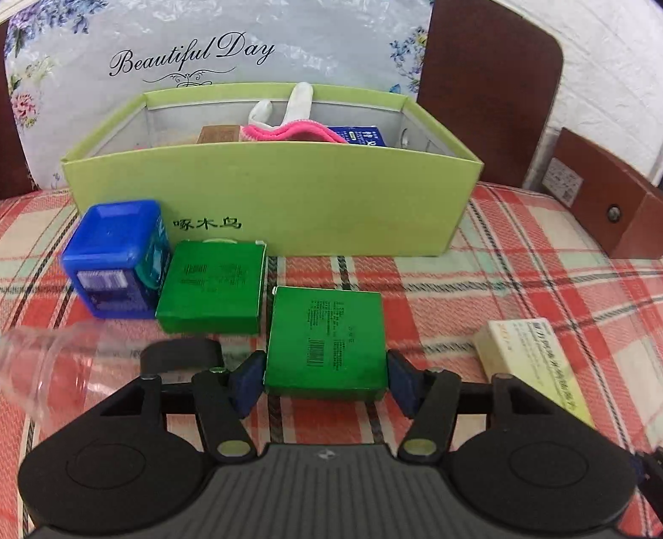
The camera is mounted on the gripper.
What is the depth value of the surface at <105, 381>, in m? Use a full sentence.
From the viewpoint of this photo, the surface at <105, 381> is 0.139 meters away.

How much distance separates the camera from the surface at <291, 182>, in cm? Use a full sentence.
Looking through the camera, the surface at <291, 182> is about 18.0 centimeters away.

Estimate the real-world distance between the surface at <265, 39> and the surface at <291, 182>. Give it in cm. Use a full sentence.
The actual distance between the surface at <265, 39> and the surface at <291, 182> is close to 18.3 centimeters.

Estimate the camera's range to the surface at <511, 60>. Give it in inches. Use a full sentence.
The surface at <511, 60> has a depth from the camera of 10.8 inches.

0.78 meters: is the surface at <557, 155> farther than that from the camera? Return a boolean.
False

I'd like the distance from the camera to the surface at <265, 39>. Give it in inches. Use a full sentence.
In camera coordinates, the surface at <265, 39> has a depth of 9.4 inches.

